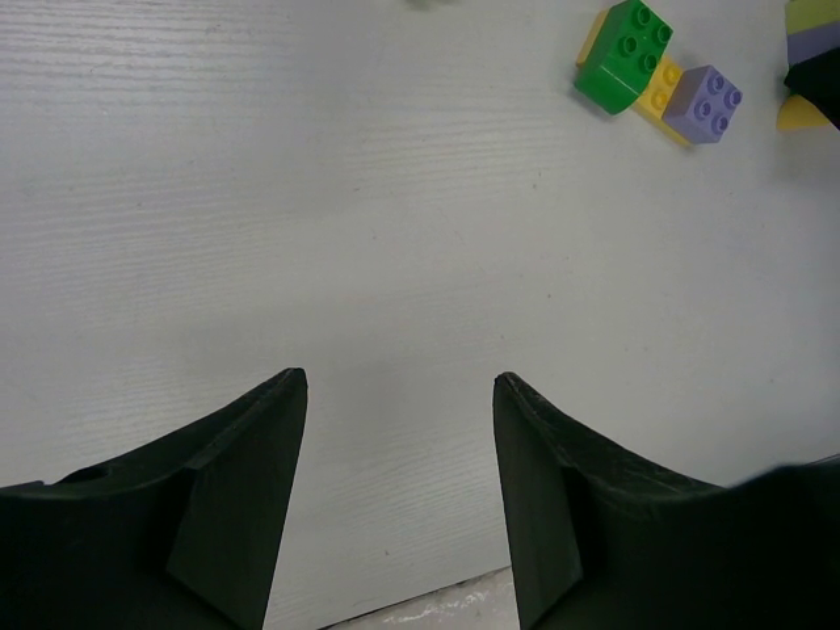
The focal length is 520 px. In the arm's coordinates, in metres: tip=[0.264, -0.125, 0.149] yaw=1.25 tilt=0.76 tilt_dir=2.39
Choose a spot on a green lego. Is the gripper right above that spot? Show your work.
Green lego: at (634, 36)
Going straight down, the gripper lands at: (312, 305)
Error right in the image ≈ 0.164 m
Error up in the image ≈ 0.139 m
Image right, in the arm's axes = (cos(yaw), sin(yaw)) = (cos(1.25), sin(1.25)) = (0.315, 0.949)
Image up, in the arm's axes = (-sin(yaw), cos(yaw)) = (-0.949, 0.315)
Move = error right × image right + error up × image up = 0.164 × (0.315, 0.949) + 0.139 × (-0.949, 0.315) = (-0.080, 0.199) m
Goal = tip + move = (0.264, -0.125) + (-0.080, 0.199) = (0.184, 0.074) m
Distance to move = √((-0.080)² + 0.199²) = 0.214 m
Lined up (within 0.02 m)? 0.214 ≥ 0.02, so no
